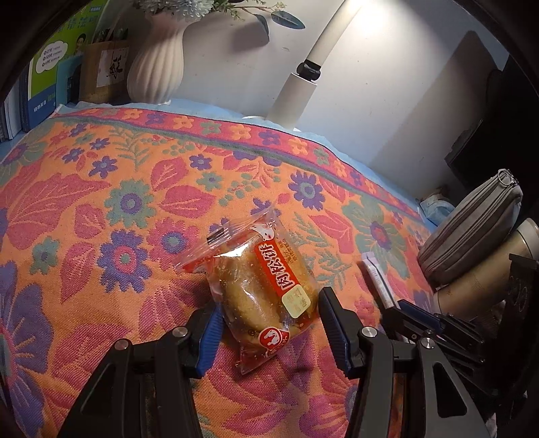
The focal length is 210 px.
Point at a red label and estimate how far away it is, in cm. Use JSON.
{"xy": [273, 269], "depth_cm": 10.2}
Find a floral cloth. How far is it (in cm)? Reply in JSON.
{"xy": [101, 202], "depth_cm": 11.7}
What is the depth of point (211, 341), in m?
0.078
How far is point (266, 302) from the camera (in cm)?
9.6
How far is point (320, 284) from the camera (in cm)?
15.8
